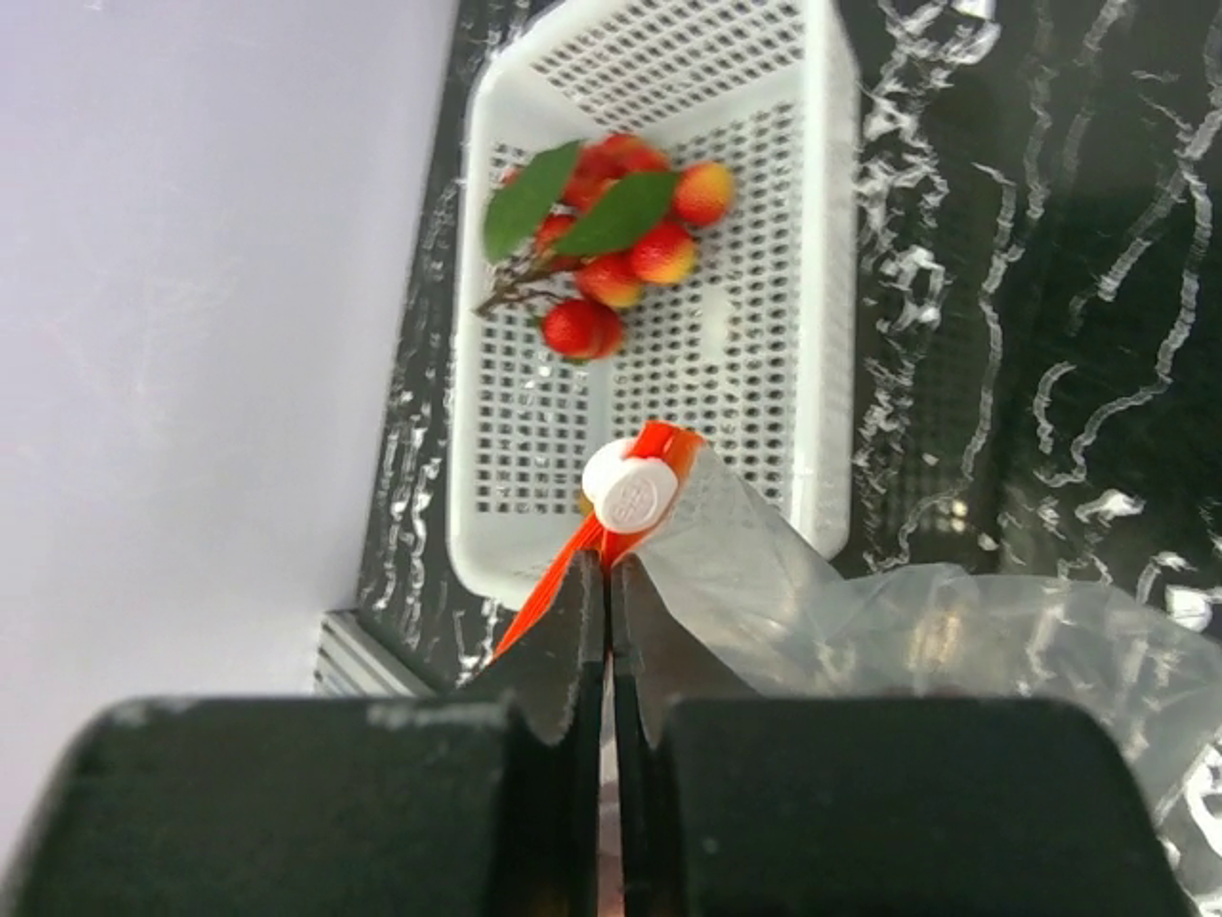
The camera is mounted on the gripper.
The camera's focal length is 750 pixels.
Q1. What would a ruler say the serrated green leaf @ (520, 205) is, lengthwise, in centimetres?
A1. around 7.8 cm

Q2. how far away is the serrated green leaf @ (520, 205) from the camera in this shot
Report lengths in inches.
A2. Estimated at 16.4 in.

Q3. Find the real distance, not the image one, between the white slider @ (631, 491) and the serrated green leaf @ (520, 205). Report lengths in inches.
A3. I get 12.9 in.

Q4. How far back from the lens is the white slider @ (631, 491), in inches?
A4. The camera is 5.2 in from the white slider @ (631, 491).

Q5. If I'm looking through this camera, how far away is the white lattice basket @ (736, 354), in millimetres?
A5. Approximately 462 mm.

